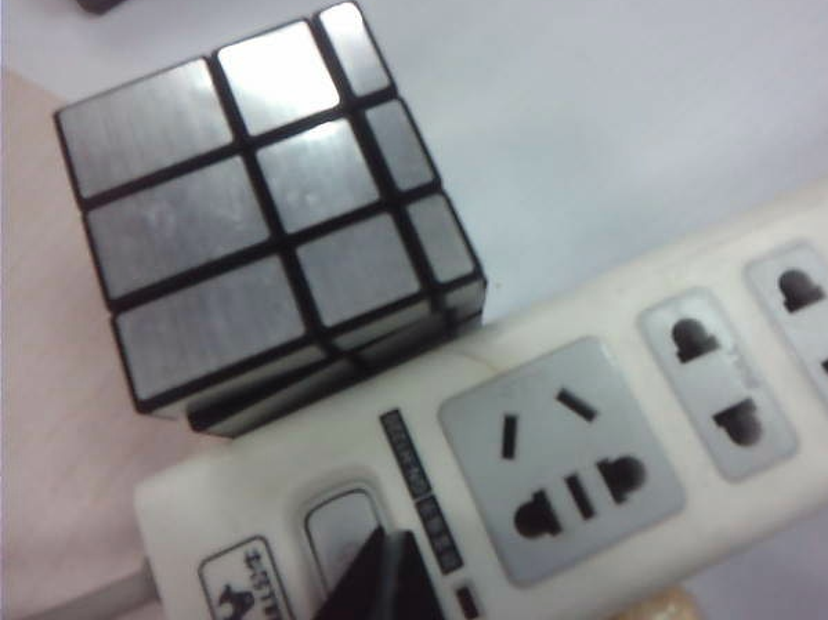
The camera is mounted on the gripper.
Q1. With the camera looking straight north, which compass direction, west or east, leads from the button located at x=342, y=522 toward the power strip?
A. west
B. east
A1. B

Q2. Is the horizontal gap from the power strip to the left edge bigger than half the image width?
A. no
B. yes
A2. B

